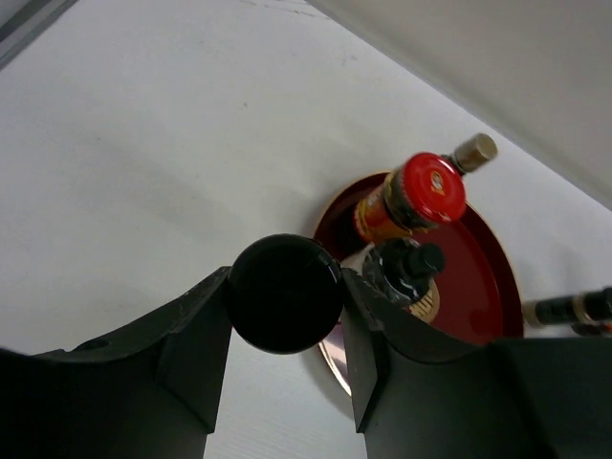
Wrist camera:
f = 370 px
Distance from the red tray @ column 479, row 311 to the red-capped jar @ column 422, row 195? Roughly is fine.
about 0.24 metres
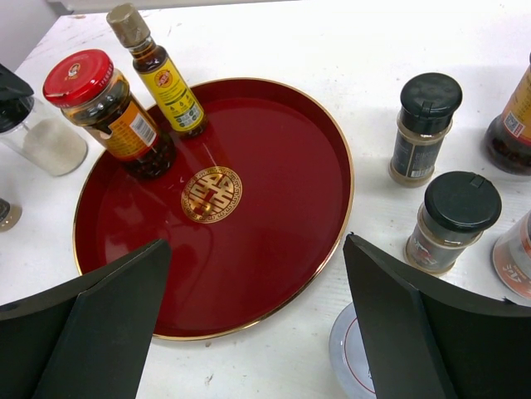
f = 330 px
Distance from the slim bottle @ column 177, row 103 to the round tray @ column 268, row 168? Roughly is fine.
about 0.12 metres
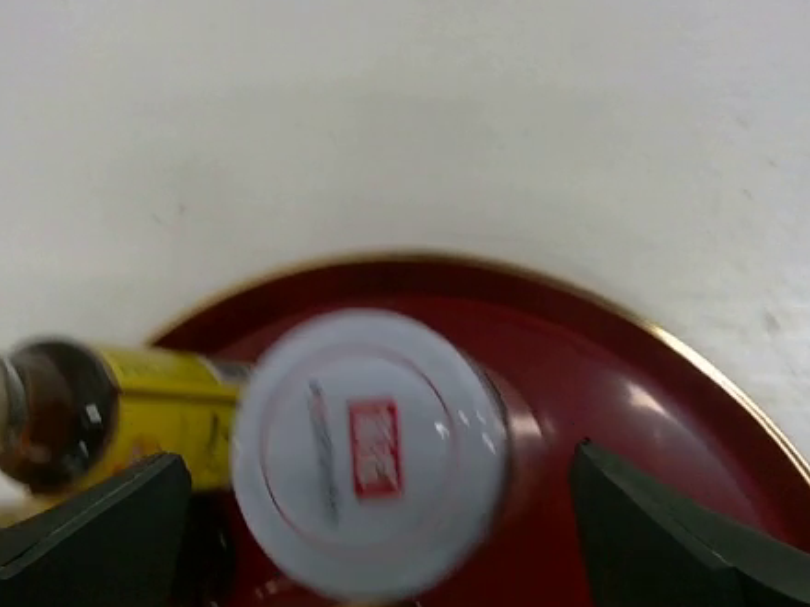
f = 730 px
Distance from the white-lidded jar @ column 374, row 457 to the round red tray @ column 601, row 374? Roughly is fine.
about 0.11 metres
